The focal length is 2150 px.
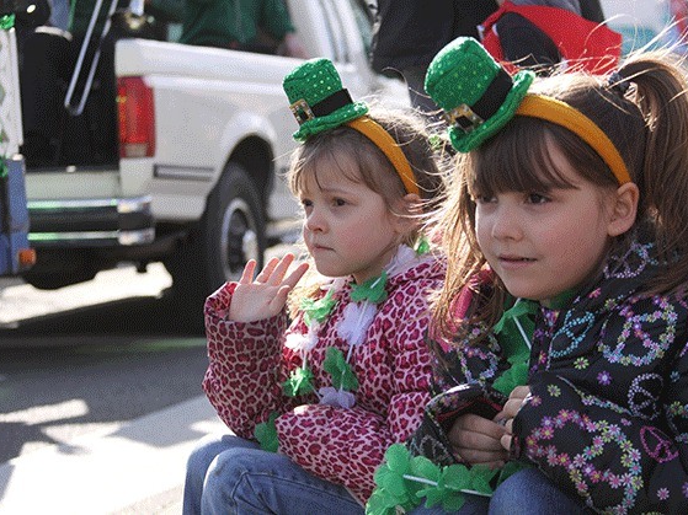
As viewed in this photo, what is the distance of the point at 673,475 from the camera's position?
3195mm

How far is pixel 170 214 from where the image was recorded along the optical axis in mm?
10548

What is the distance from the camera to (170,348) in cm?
1079

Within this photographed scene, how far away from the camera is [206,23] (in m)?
12.1

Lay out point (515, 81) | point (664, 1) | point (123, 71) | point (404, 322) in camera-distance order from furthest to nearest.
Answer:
1. point (123, 71)
2. point (664, 1)
3. point (404, 322)
4. point (515, 81)

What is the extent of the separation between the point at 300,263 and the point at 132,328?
7.56 meters

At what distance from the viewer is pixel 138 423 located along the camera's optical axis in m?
8.11

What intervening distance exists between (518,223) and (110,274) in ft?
43.6

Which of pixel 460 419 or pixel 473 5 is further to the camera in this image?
pixel 473 5

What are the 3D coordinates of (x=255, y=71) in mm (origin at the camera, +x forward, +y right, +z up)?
(11966, -494, 1037)

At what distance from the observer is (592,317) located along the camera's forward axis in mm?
3486

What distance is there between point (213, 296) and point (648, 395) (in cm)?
127

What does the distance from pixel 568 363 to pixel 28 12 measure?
6.08m

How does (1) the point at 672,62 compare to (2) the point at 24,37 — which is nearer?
(1) the point at 672,62

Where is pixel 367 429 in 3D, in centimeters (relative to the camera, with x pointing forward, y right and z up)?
(410, 4, -33)

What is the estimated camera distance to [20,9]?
9.07 metres

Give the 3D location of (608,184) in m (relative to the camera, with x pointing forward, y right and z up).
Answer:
(3.55, 0.44, 0.12)

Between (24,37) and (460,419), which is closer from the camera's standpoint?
(460,419)

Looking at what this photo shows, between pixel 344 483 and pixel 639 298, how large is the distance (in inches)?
36.5

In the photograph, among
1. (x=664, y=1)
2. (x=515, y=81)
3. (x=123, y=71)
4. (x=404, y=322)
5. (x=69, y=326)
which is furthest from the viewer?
(x=69, y=326)

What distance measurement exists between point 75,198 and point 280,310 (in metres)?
6.04

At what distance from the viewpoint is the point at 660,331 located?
3.33m

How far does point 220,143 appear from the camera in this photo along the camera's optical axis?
36.8 feet
